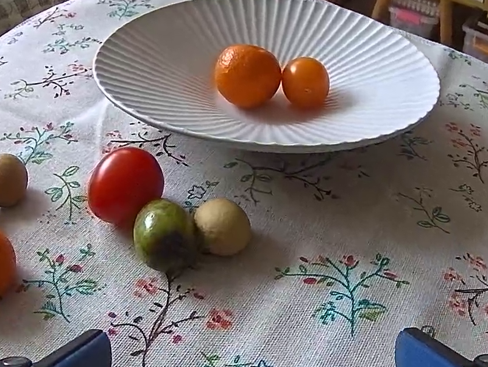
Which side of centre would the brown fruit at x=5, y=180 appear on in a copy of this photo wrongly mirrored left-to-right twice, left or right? left
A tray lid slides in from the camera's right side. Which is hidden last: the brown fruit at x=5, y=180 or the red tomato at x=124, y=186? the brown fruit
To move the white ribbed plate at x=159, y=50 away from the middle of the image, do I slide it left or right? left
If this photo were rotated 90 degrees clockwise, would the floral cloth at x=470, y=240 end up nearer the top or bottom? bottom
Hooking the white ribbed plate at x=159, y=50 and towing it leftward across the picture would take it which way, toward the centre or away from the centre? away from the centre
